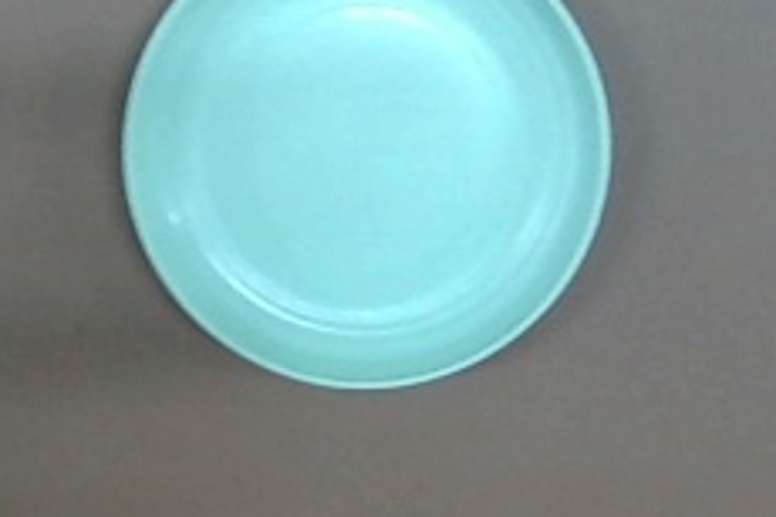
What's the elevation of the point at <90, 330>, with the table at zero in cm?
0.0 cm
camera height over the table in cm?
54.1 cm
